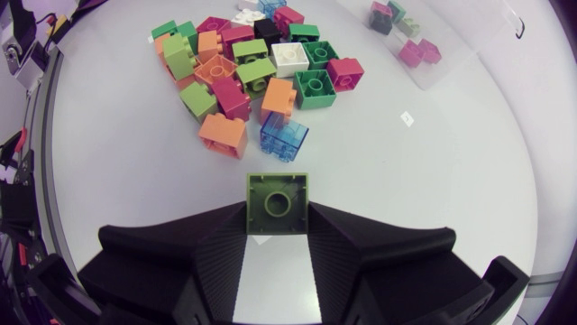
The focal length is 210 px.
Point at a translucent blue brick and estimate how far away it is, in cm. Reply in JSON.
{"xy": [283, 135], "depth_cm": 14.7}
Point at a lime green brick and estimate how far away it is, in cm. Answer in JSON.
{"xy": [199, 100], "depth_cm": 15.1}
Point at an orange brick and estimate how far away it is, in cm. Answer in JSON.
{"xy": [223, 132], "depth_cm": 14.4}
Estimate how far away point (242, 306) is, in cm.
13.0
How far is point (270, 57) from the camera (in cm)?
19.5
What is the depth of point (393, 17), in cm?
19.3
